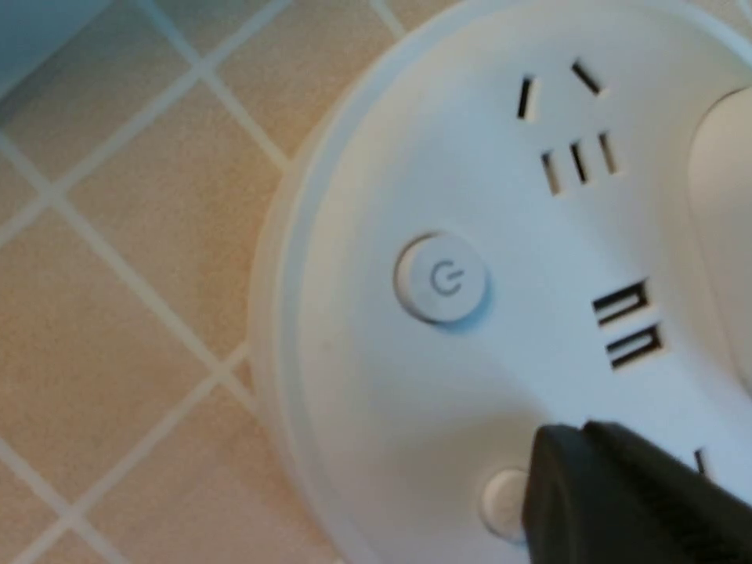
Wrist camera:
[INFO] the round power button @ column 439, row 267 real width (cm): 1.6
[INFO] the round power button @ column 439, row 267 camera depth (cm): 12.1
